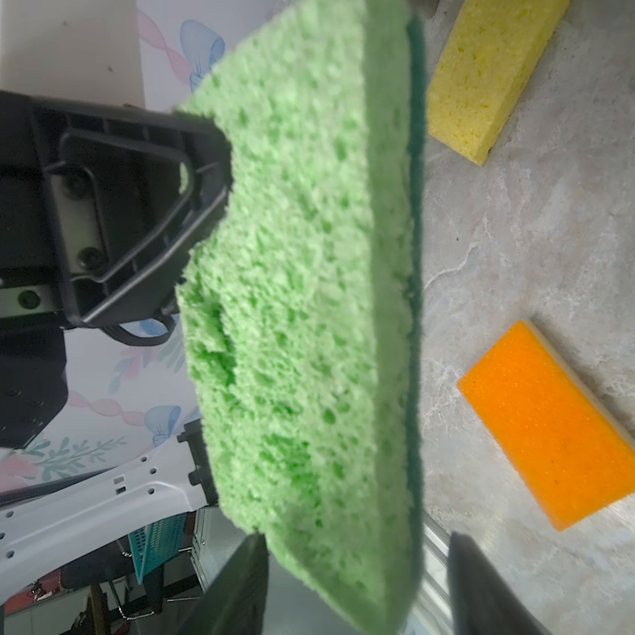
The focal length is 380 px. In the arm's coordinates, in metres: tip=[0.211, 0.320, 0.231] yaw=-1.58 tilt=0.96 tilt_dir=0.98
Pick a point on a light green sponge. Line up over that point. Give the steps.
Light green sponge: at (296, 290)
Spot straight below the gripper: (351, 556)
Gap right in the image ≈ 0.006 m (measured in the arm's xy plane; from this camera angle, the point appears left of the landing spot)
Gap up in the image ≈ 0.060 m
Image right, in the arm's axes = (cos(yaw), sin(yaw)) = (cos(-1.58), sin(-1.58)) = (-0.009, -1.000)
Image up, in the arm's axes = (-sin(yaw), cos(yaw)) = (1.000, -0.009)
Move = gap right × image right + gap up × image up = 0.006 × (-0.009, -1.000) + 0.060 × (1.000, -0.009) = (0.060, -0.007) m
Goal = tip + move = (0.211, 0.320) + (0.060, -0.007) = (0.271, 0.313) m
Distance to move = √(0.060² + (-0.007)²) = 0.060 m
Lined up already (within 0.02 m)? 0.060 ≥ 0.02, so no
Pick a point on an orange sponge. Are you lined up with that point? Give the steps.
Orange sponge: at (575, 455)
Spot straight below the gripper: (351, 556)
Gap right in the image ≈ -0.019 m (measured in the arm's xy plane; from this camera angle, the point appears right of the landing spot)
Gap up in the image ≈ -0.018 m (measured in the arm's xy plane; from this camera angle, the point appears above the landing spot)
Image right, in the arm's axes = (cos(yaw), sin(yaw)) = (cos(-1.58), sin(-1.58)) = (-0.009, -1.000)
Image up, in the arm's axes = (-sin(yaw), cos(yaw)) = (1.000, -0.009)
Move = gap right × image right + gap up × image up = -0.019 × (-0.009, -1.000) + (-0.018) × (1.000, -0.009) = (-0.018, 0.019) m
Goal = tip + move = (0.211, 0.320) + (-0.018, 0.019) = (0.193, 0.339) m
Distance to move = √((-0.018)² + 0.019²) = 0.026 m
Lined up (within 0.02 m)? 0.026 ≥ 0.02, so no
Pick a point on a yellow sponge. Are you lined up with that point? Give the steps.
Yellow sponge: at (500, 36)
Spot straight below the gripper: (351, 556)
Gap right in the image ≈ -0.064 m (measured in the arm's xy plane; from this camera angle, the point appears right of the landing spot)
Gap up in the image ≈ 0.250 m
Image right, in the arm's axes = (cos(yaw), sin(yaw)) = (cos(-1.58), sin(-1.58)) = (-0.009, -1.000)
Image up, in the arm's axes = (-sin(yaw), cos(yaw)) = (1.000, -0.009)
Move = gap right × image right + gap up × image up = -0.064 × (-0.009, -1.000) + 0.250 × (1.000, -0.009) = (0.251, 0.062) m
Goal = tip + move = (0.211, 0.320) + (0.251, 0.062) = (0.462, 0.382) m
Distance to move = √(0.251² + 0.062²) = 0.259 m
Lined up (within 0.02 m)? 0.259 ≥ 0.02, so no
